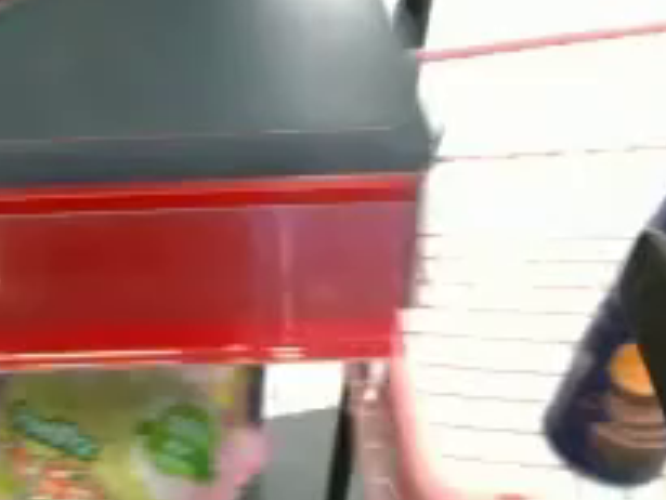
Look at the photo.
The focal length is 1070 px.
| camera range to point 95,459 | 435 mm |
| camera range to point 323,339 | 219 mm |
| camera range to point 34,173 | 198 mm |
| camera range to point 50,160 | 198 mm |
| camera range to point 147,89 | 212 mm |
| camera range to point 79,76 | 213 mm |
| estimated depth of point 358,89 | 216 mm |
